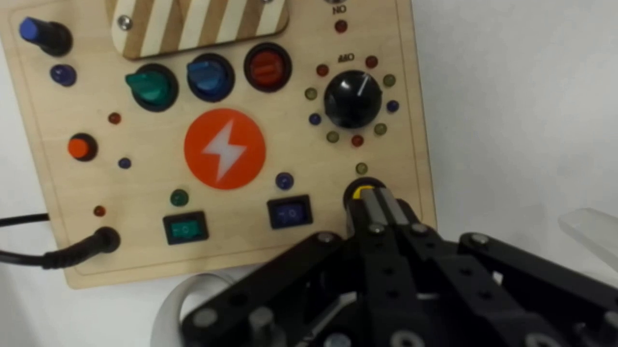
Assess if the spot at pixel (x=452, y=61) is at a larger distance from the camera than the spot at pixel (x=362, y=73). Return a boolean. true
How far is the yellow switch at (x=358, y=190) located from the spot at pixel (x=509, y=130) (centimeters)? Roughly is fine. 9
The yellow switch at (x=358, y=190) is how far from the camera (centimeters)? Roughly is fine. 17
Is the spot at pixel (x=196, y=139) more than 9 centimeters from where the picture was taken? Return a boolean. true
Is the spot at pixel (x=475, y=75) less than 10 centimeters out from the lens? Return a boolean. false
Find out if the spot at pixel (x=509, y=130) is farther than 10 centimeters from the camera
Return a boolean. true
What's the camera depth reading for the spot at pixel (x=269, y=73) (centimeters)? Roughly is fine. 16
